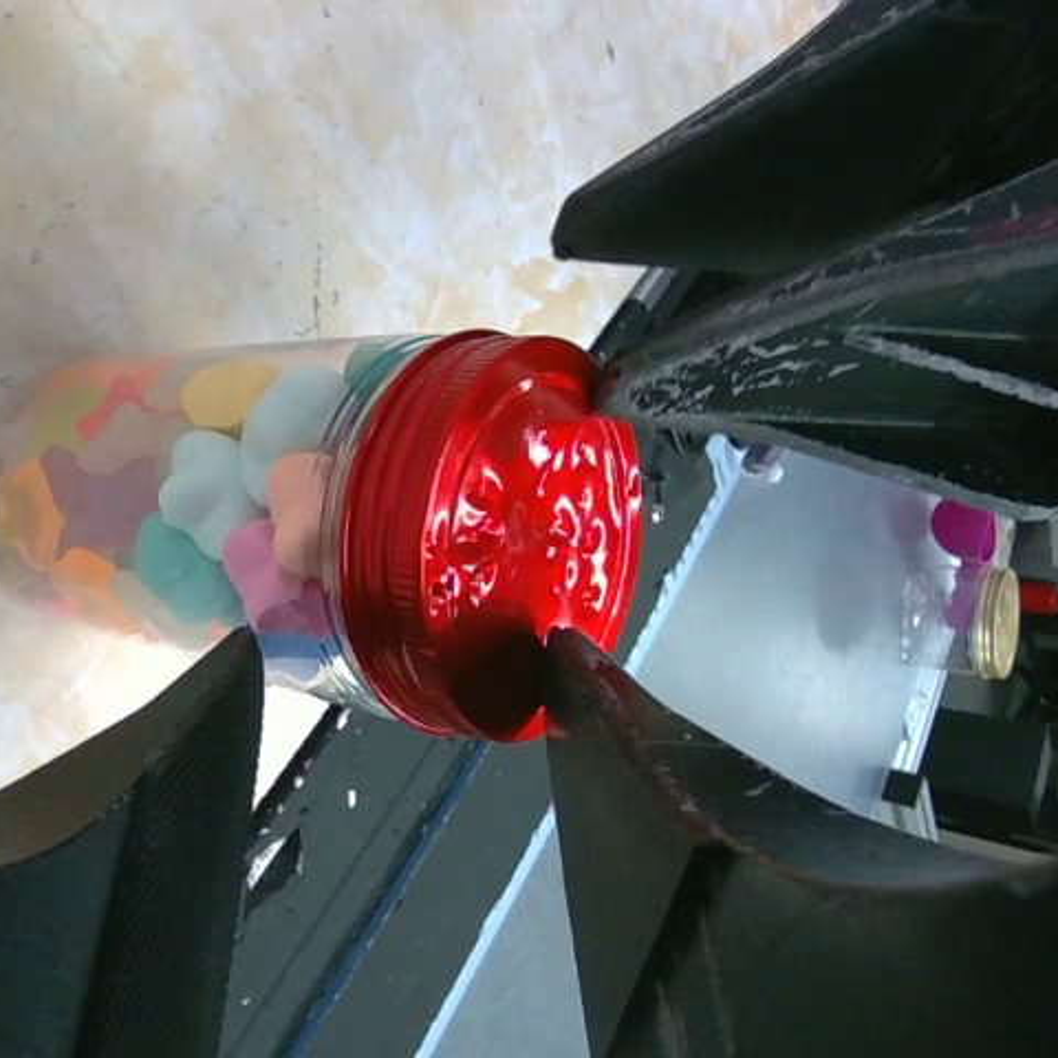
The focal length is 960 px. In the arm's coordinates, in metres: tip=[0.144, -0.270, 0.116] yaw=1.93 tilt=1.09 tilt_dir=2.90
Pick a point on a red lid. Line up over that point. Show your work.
Red lid: at (494, 474)
Where the gripper would land: (403, 652)
Gap right in the picture ≈ 0.000 m
Gap up in the picture ≈ 0.028 m
Picture right, in the arm's axes = (cos(yaw), sin(yaw)) = (cos(1.93), sin(1.93)) = (-0.352, 0.936)
Picture up, in the arm's axes = (-sin(yaw), cos(yaw)) = (-0.936, -0.352)
Move = gap right × picture right + gap up × picture up = 0.000 × (-0.352, 0.936) + 0.028 × (-0.936, -0.352) = (-0.026, -0.010) m
New position = tip + move = (0.144, -0.270) + (-0.026, -0.010) = (0.118, -0.280) m
Distance to move = √((-0.026)² + (-0.010)²) = 0.028 m
Lined up before moving (within 0.02 m)? 0.028 ≥ 0.02, so no
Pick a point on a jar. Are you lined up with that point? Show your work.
Jar: at (358, 494)
Where the gripper would land: (403, 652)
Gap right in the picture ≈ -0.015 m
Gap up in the picture ≈ 0.025 m
Picture right, in the arm's axes = (cos(yaw), sin(yaw)) = (cos(1.93), sin(1.93)) = (-0.352, 0.936)
Picture up, in the arm's axes = (-sin(yaw), cos(yaw)) = (-0.936, -0.352)
Move = gap right × picture right + gap up × picture up = -0.015 × (-0.352, 0.936) + 0.025 × (-0.936, -0.352) = (-0.018, -0.023) m
New position = tip + move = (0.144, -0.270) + (-0.018, -0.023) = (0.126, -0.293) m
Distance to move = √((-0.018)² + (-0.023)²) = 0.029 m
Lined up (within 0.02 m)? 0.029 ≥ 0.02, so no
